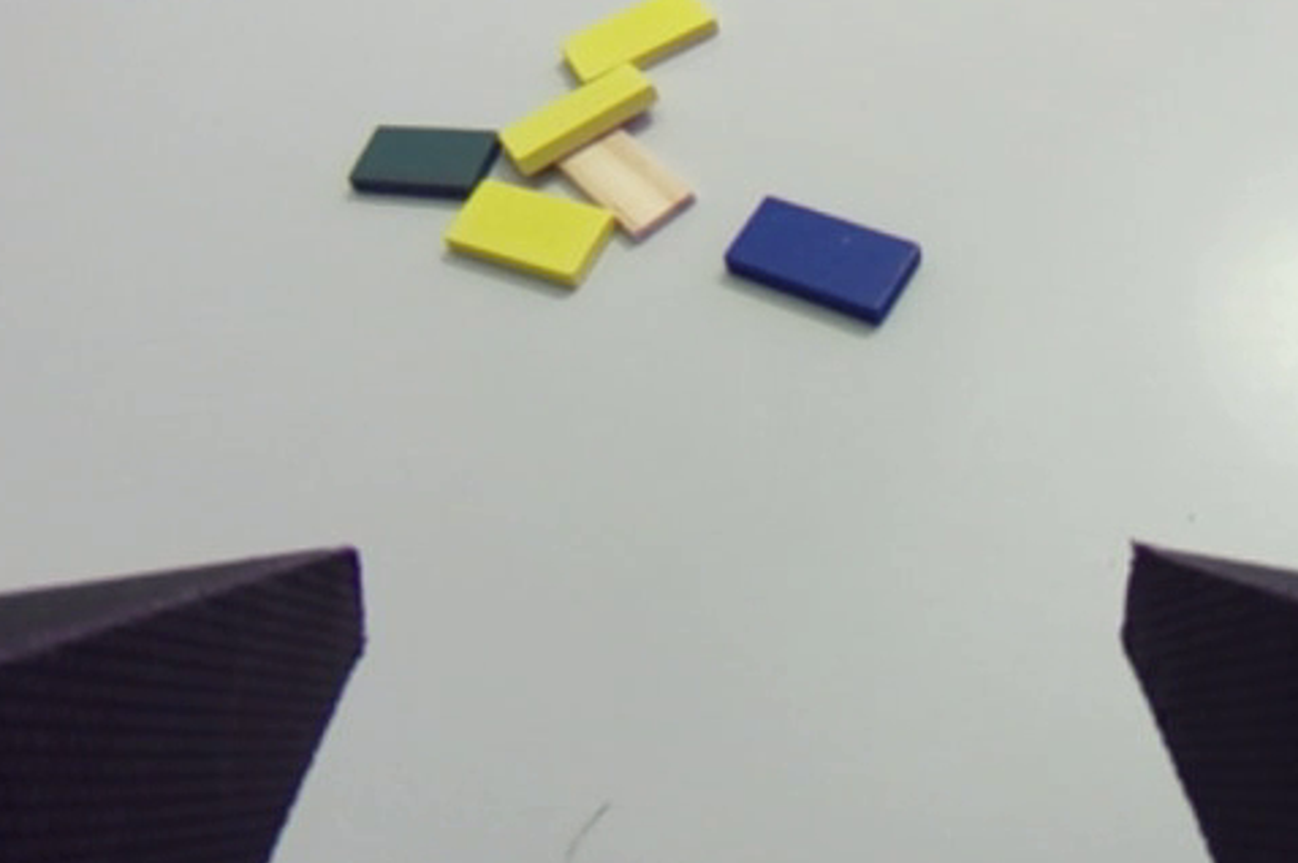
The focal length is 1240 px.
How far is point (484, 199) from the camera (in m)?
0.32
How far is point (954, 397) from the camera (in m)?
0.26
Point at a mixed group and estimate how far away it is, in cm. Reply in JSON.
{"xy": [555, 150], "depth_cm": 32.1}
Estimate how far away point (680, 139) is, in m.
0.33
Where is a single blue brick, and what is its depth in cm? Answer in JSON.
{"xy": [818, 261], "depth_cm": 28.3}
